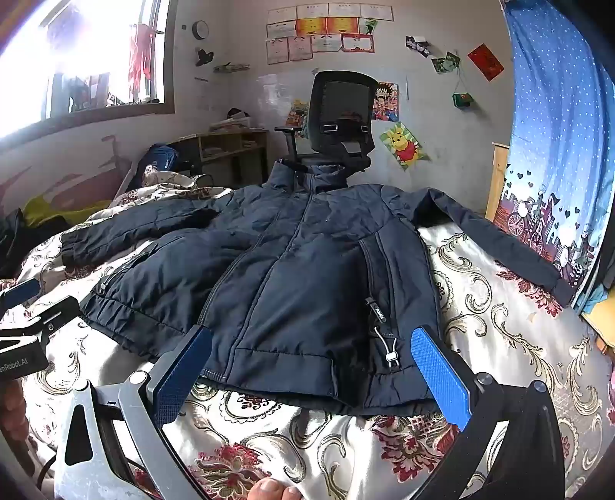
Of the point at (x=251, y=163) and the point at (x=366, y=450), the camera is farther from the point at (x=251, y=163).
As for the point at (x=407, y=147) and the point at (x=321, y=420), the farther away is the point at (x=407, y=147).
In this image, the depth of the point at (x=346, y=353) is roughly 0.149 m.
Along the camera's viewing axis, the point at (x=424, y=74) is 1.351 m out.
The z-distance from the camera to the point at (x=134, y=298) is 0.193 m.
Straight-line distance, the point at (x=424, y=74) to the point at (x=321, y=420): 2.304 m.
